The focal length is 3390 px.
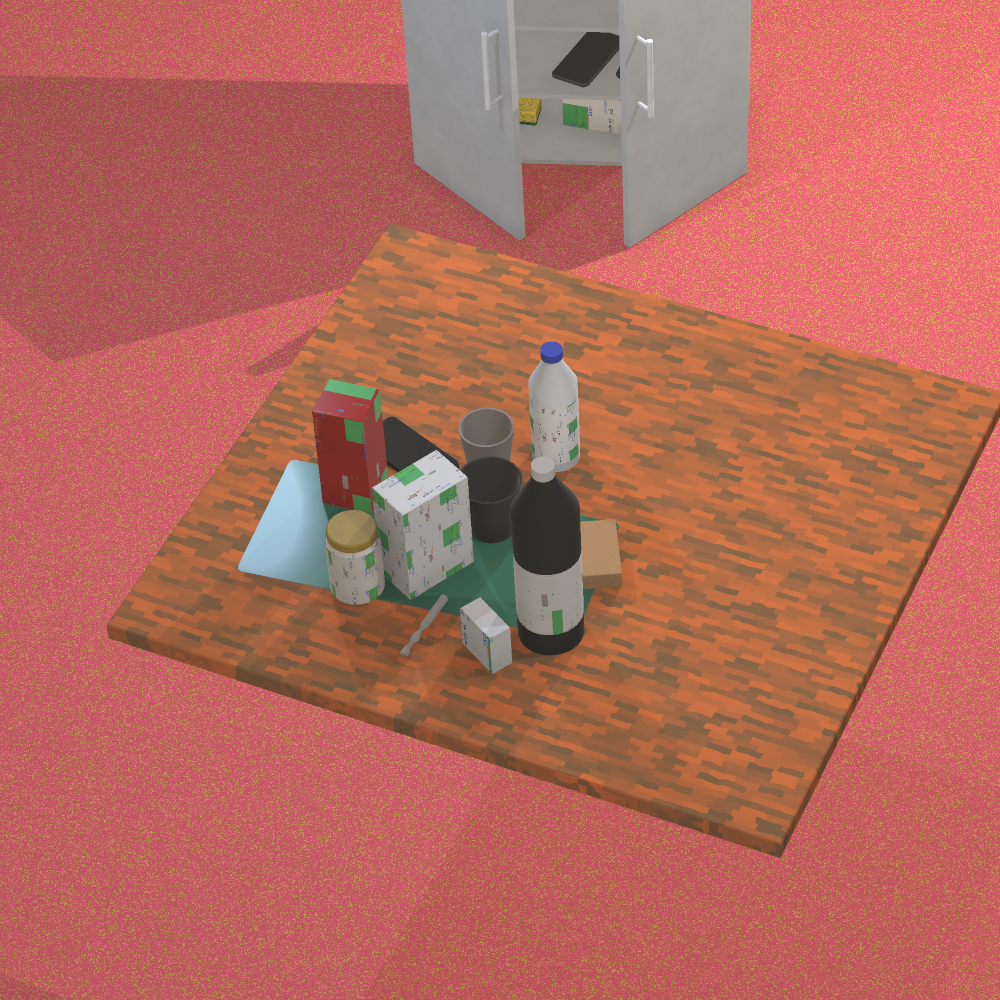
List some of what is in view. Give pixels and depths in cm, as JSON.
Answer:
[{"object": "cup", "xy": [486, 434], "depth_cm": 464.7}]

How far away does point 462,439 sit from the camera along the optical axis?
4.586m

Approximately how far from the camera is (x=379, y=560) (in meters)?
4.467

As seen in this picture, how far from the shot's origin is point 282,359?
5899 mm

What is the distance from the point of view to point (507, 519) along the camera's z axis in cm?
453.8

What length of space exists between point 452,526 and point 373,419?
18.9 centimetres

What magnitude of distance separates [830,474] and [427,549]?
0.582m

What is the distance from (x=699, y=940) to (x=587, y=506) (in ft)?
2.523

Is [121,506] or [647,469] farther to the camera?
[121,506]

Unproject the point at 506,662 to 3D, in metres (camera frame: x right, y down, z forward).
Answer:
(0.008, 0.212, 4.412)

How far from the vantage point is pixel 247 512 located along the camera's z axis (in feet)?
15.194

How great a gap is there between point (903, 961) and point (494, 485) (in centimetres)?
99.0

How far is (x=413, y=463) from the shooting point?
4451 millimetres

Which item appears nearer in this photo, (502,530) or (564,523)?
(564,523)

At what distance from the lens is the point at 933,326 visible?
5885 mm

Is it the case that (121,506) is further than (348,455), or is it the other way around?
(121,506)

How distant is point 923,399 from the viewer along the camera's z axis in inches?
186.05

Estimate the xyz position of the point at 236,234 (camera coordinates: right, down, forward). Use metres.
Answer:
(-0.477, -0.481, 6.131)
